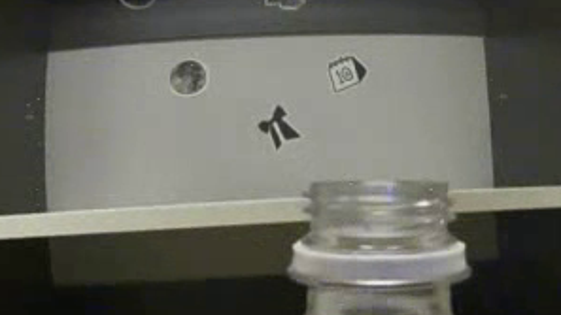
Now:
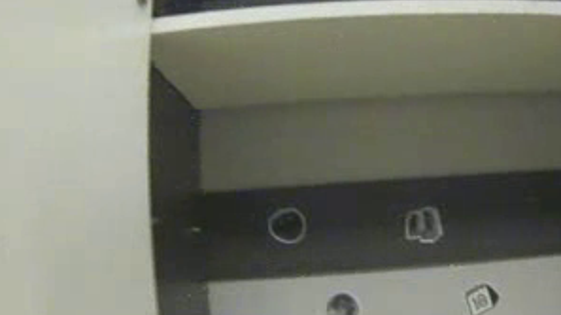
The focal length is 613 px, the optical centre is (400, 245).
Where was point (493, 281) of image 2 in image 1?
[361, 55]
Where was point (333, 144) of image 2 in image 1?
out of view
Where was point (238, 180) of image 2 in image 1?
out of view
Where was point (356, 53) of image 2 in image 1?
out of view
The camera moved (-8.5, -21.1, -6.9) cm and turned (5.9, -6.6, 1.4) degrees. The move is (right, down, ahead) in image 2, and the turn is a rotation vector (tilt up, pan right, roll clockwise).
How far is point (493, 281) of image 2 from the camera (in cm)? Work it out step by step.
In image 1: (361, 55)
Lens distortion: too large to triangulate
Depth ≈ 71.5 cm
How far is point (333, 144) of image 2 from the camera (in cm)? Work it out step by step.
In image 1: out of view, so can't triangulate
Depth ≈ 69.2 cm
